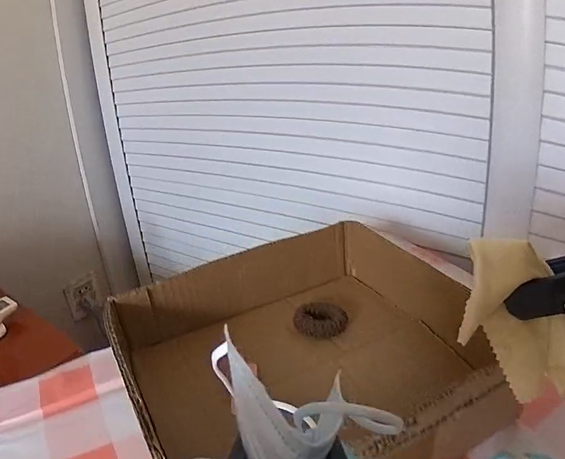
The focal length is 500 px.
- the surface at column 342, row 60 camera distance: 0.583 m.
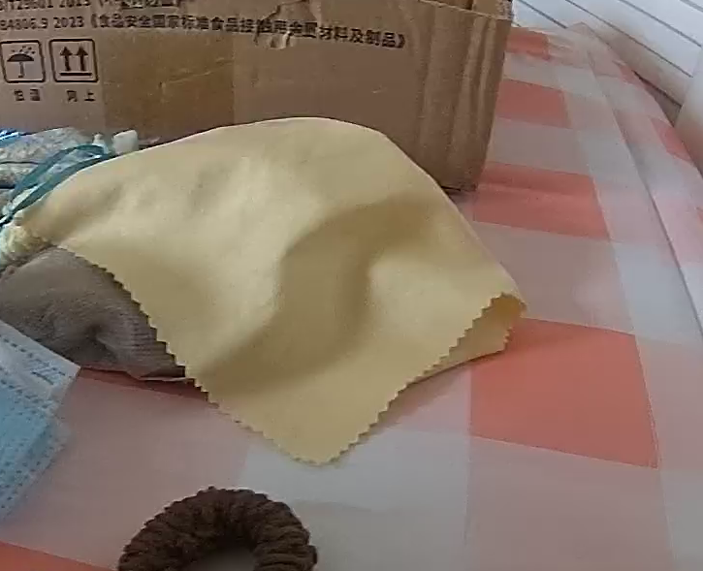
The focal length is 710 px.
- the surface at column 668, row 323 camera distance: 0.237 m.
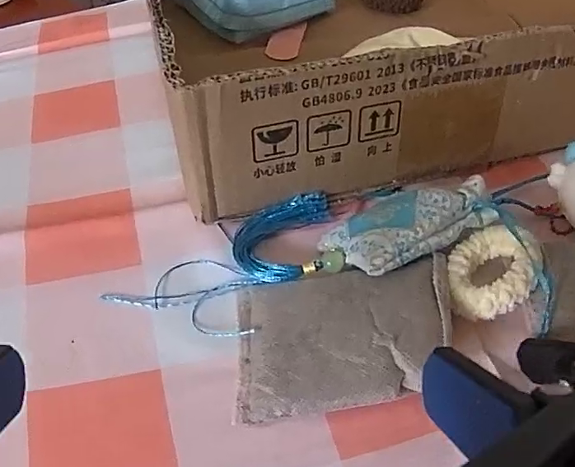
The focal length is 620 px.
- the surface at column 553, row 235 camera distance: 0.282 m.
